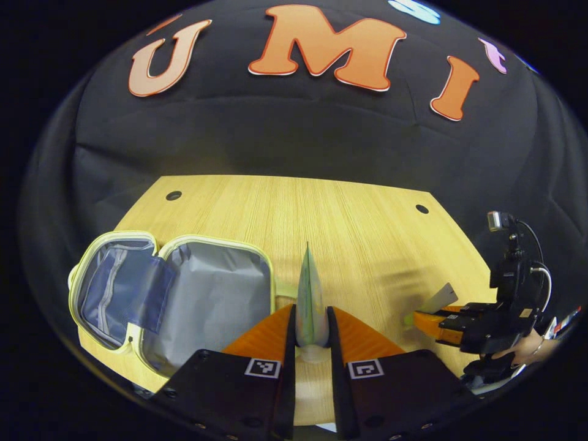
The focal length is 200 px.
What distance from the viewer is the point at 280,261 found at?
0.411 meters

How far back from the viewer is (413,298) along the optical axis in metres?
0.334

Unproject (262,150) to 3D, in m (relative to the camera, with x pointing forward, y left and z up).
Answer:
(0.580, 0.103, 0.249)

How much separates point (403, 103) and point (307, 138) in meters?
0.327

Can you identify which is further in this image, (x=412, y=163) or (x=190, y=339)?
(x=412, y=163)

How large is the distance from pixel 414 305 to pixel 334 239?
26.3cm

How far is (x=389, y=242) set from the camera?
1.542 feet

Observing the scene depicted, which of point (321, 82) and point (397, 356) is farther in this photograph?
point (321, 82)

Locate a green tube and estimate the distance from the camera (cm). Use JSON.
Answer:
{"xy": [310, 301], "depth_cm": 10.5}

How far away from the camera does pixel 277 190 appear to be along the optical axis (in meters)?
0.635

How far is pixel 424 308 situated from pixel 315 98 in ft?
1.917

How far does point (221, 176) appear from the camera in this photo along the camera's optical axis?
683 millimetres

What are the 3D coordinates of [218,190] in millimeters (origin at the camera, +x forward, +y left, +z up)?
(616, 254, 115)

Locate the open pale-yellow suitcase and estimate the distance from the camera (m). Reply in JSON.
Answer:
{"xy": [166, 294], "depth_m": 0.291}

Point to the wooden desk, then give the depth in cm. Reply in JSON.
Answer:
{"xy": [350, 214], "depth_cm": 55.5}

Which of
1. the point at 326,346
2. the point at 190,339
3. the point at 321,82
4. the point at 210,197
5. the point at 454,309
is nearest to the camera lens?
the point at 326,346

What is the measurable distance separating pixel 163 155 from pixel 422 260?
903 mm

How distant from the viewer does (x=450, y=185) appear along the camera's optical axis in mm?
642

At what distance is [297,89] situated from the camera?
1.336ft

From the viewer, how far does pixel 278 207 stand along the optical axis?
0.561 m
